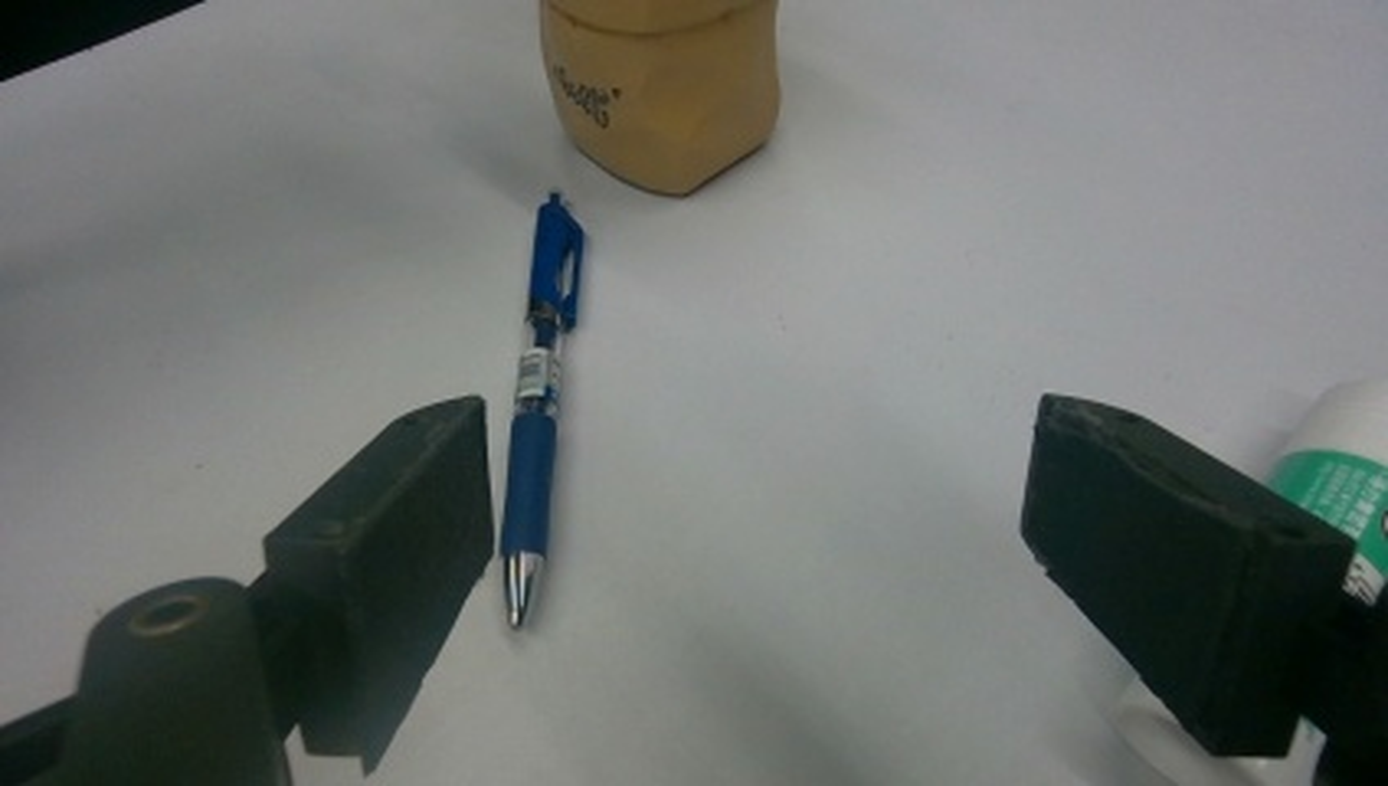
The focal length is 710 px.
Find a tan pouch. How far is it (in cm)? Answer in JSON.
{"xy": [656, 63], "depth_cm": 20.6}
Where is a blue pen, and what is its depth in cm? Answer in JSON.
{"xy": [558, 266], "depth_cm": 21.9}
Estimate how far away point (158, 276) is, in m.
0.247
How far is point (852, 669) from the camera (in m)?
0.149
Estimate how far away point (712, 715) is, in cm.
14.6
